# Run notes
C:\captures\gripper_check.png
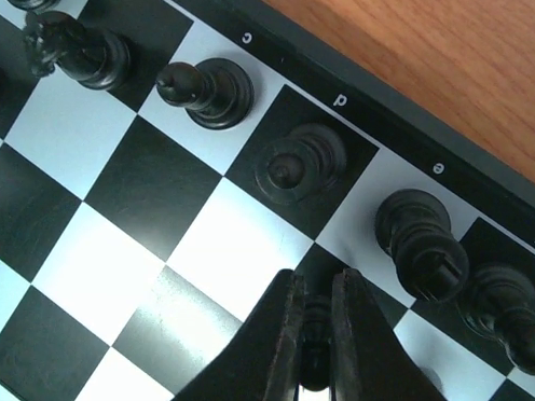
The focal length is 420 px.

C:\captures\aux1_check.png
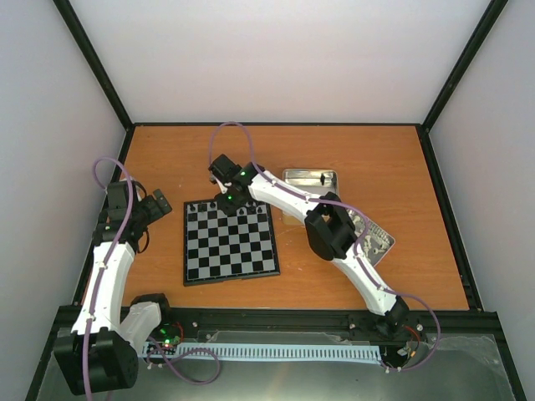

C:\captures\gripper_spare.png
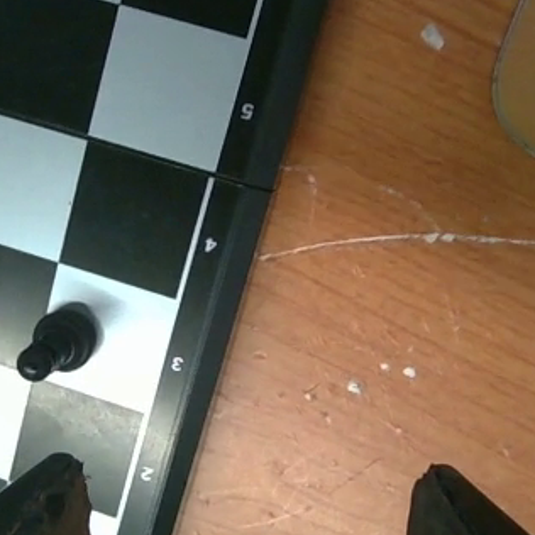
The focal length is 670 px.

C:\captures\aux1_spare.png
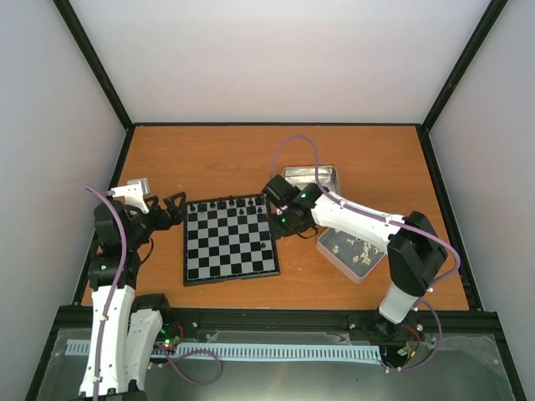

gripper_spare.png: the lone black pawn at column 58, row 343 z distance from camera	16 cm.
